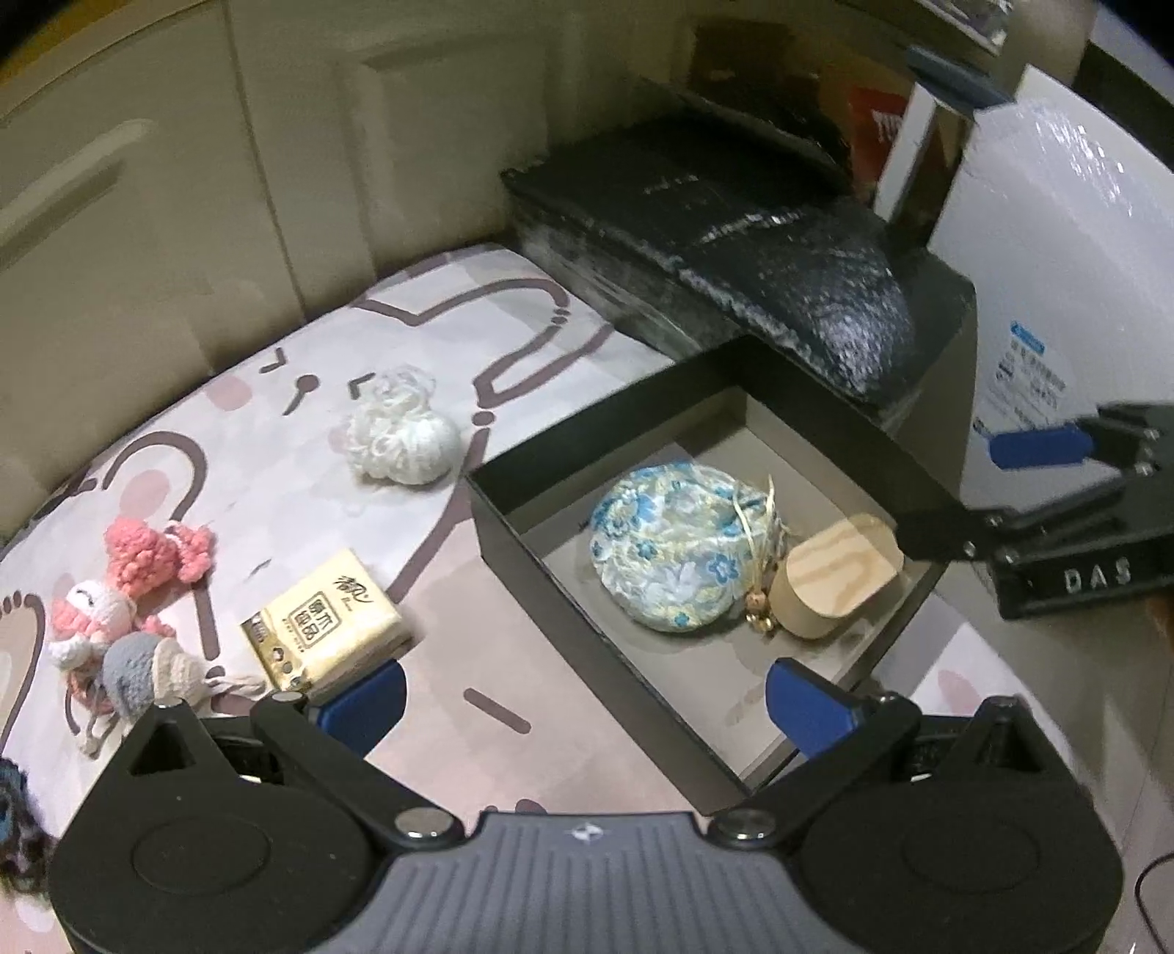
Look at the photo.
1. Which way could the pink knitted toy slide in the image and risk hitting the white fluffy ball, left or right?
right
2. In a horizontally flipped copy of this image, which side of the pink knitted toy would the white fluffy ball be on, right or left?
left
